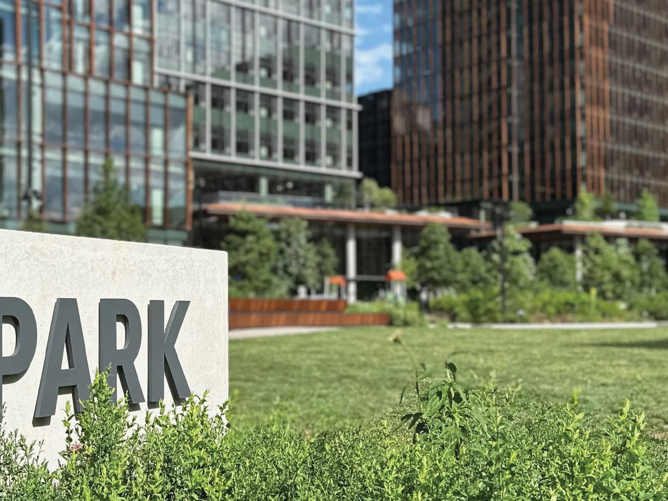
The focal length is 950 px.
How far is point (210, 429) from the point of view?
14.5 ft

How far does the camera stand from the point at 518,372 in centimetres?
1671

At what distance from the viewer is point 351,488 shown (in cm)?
368

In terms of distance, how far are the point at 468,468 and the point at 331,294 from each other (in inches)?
2619

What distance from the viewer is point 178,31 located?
6548 centimetres

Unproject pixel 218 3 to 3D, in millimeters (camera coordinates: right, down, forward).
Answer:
(-8364, -17770, 68184)

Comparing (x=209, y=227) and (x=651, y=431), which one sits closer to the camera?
(x=651, y=431)

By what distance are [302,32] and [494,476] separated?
7252 cm

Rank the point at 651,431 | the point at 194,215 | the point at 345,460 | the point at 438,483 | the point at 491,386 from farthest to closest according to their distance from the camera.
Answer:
the point at 194,215 → the point at 651,431 → the point at 491,386 → the point at 345,460 → the point at 438,483

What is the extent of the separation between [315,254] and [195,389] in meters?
59.3

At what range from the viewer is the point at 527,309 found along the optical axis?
150ft

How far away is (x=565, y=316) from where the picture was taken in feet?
150

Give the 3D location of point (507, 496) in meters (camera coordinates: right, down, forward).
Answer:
(0.60, 0.86, 3.38)

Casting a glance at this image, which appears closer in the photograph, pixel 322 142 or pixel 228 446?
pixel 228 446

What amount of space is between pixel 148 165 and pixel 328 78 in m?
26.3

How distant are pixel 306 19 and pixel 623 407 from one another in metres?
71.8

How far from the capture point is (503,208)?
49.9 meters

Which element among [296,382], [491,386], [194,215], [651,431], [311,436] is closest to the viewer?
[491,386]

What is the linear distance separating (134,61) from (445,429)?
52087mm

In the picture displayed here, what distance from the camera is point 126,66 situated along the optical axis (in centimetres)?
5347

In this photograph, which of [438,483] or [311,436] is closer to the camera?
[438,483]

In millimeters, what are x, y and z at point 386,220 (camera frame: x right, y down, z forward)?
(3990, -2336, 74252)

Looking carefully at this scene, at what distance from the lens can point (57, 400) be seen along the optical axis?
510 cm
